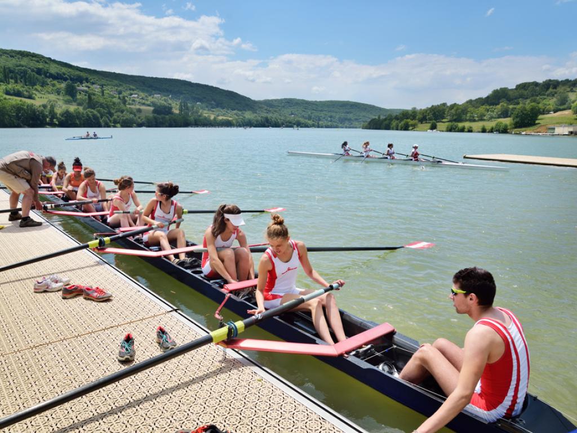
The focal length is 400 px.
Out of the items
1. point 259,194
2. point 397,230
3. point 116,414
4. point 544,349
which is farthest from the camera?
point 259,194

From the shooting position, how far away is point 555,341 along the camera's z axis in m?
5.84

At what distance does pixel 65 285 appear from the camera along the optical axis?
610cm

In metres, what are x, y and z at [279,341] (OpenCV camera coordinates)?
(-0.10, 1.38, 4.44)

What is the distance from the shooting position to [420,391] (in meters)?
3.58

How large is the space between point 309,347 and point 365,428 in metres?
0.94

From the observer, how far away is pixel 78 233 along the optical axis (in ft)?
37.1

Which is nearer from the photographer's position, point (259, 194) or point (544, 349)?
point (544, 349)

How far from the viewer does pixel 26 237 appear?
886 centimetres

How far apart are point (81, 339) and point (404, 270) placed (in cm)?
622

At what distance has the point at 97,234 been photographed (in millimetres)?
9016

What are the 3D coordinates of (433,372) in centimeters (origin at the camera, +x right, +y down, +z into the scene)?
(126, 136, 351)

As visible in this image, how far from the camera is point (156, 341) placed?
183 inches

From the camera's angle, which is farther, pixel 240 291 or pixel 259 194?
pixel 259 194

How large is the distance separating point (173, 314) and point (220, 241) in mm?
1266

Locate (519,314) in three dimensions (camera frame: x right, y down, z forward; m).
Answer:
(3.84, 1.63, 6.69)

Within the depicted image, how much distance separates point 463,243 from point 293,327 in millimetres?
7363

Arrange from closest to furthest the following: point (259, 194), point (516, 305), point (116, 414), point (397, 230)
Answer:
point (116, 414) < point (516, 305) < point (397, 230) < point (259, 194)

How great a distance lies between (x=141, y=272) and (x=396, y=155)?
37261 millimetres

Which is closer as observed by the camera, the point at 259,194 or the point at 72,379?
the point at 72,379

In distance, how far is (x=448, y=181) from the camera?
21.2 meters

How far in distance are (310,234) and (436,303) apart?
5.04 m

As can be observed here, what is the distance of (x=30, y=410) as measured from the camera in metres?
3.01
